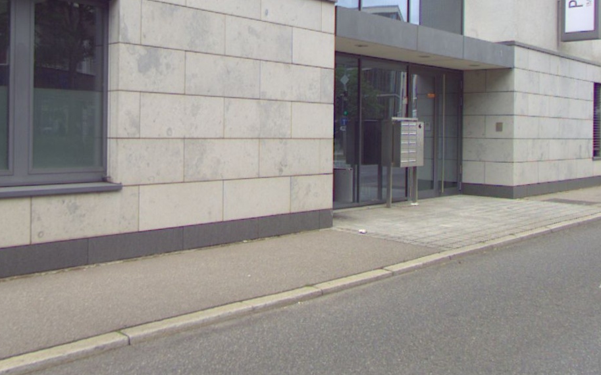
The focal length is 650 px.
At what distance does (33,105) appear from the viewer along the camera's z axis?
20.0 feet

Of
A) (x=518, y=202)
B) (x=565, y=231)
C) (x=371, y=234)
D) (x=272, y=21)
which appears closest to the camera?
(x=272, y=21)

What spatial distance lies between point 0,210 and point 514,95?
1228 cm

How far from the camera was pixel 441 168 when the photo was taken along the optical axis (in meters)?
15.3

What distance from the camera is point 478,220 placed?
445 inches

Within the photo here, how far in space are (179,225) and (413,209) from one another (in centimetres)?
574

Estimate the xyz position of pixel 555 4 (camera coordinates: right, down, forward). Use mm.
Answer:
(5946, -4266, 16900)

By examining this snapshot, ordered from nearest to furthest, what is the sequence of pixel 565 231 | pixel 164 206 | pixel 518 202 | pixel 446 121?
pixel 164 206
pixel 565 231
pixel 518 202
pixel 446 121

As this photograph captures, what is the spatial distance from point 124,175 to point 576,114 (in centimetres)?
1437

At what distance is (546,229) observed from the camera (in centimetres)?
1093

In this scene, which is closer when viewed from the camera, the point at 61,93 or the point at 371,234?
the point at 61,93

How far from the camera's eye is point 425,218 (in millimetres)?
11116

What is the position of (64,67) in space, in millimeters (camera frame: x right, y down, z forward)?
(-2437, -1193, 6442)

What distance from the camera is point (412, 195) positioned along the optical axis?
14.2m

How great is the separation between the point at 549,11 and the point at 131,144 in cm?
1286

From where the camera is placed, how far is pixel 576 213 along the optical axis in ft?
41.2

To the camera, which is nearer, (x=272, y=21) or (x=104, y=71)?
(x=104, y=71)

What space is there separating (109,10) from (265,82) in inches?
99.0

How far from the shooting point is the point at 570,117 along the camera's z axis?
17.9 m

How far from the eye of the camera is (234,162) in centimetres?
823

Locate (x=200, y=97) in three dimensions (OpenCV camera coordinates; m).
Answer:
(-1.19, -1.03, 7.68)

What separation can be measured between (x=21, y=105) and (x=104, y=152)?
113 centimetres
